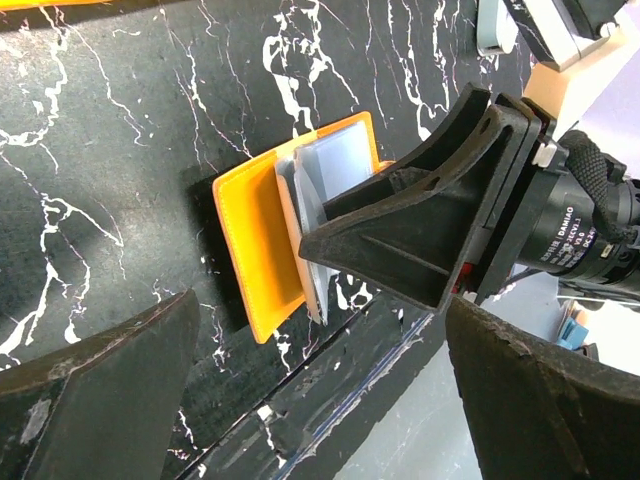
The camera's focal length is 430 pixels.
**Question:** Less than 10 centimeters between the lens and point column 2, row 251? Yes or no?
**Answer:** no

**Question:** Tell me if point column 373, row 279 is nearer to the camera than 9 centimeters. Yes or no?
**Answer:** no

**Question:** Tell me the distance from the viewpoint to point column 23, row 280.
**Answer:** 18.5 centimeters

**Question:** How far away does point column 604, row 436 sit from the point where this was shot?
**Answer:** 6.0 centimeters

